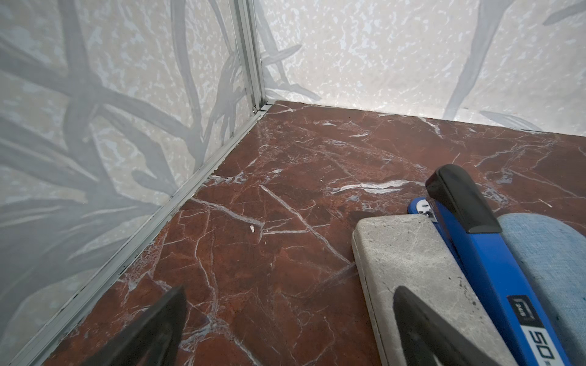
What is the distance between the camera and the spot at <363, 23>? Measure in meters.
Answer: It's about 0.345 m away.
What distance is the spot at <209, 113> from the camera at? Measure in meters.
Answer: It's about 0.382 m away.
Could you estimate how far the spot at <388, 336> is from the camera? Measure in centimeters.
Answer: It's 12.9 cm away.
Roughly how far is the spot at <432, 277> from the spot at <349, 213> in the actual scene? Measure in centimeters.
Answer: I'd say 9.7 cm.
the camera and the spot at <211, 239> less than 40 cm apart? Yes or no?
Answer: Yes
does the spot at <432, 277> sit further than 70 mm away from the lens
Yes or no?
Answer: Yes
